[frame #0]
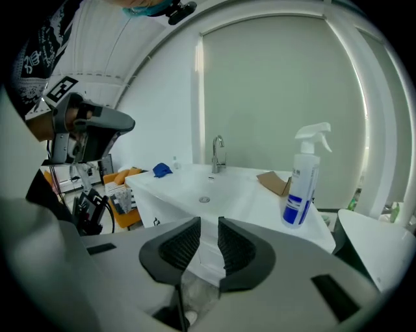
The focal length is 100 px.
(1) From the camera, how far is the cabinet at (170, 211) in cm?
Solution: Approximately 30.7cm
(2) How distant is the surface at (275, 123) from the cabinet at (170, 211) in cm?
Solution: Approximately 87.0cm
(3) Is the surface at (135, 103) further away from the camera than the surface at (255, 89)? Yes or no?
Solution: Yes
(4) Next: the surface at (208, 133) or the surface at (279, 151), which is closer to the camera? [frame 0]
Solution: The surface at (279, 151)
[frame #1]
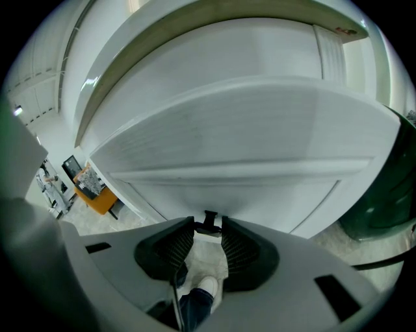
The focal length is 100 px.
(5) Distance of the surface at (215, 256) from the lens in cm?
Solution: Approximately 42.8cm
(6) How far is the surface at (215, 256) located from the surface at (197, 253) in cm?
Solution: Approximately 10.3cm
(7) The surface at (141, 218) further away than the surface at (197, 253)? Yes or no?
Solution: Yes
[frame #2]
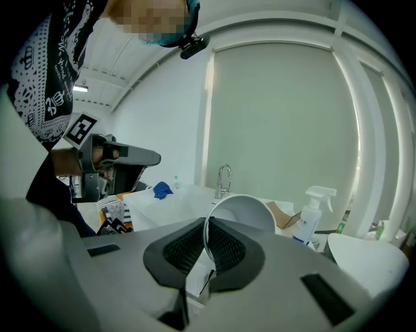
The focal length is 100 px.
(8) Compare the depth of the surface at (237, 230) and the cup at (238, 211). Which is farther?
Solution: The cup at (238, 211)
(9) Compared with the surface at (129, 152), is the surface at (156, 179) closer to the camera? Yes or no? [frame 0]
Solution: Yes
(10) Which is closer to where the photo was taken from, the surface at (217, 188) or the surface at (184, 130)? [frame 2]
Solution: The surface at (217, 188)
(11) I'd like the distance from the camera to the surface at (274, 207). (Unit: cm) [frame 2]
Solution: Approximately 51.0cm
